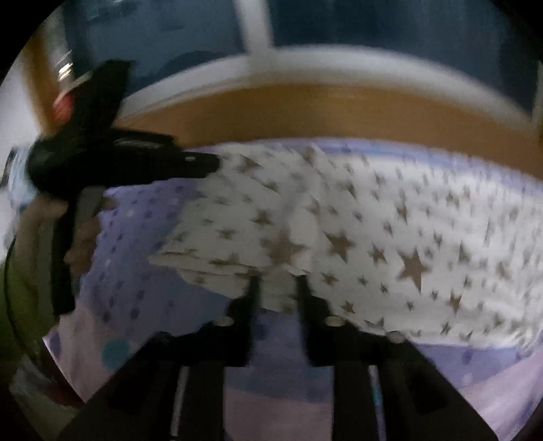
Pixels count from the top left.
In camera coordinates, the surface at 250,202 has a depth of 19.6 centimetres.
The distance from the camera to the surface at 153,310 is 15.2 centimetres.
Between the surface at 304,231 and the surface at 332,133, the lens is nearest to the surface at 304,231.
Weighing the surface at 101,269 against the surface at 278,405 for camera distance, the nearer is the surface at 278,405.
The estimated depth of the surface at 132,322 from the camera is 14.6 centimetres.
